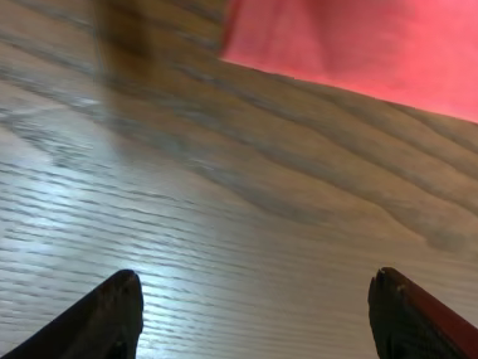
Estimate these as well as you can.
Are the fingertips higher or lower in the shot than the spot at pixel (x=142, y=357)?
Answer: higher
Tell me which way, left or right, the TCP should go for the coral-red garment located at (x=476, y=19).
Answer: right
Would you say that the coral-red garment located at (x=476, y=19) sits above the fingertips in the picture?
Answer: yes
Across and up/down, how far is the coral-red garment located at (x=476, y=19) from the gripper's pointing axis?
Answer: right by 8.7 cm, then up by 4.6 cm
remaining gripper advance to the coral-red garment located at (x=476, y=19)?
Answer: roughly 9.4 cm
